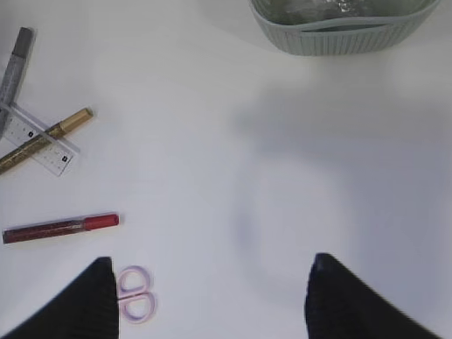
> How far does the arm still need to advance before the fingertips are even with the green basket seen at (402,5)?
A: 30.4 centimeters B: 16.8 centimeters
A: 30.4 centimeters
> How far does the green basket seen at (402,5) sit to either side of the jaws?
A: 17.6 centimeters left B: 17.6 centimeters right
B: 17.6 centimeters right
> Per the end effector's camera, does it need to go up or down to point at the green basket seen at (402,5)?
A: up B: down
A: up
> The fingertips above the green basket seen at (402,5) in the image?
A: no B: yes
A: no
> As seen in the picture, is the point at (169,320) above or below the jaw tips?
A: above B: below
B: below
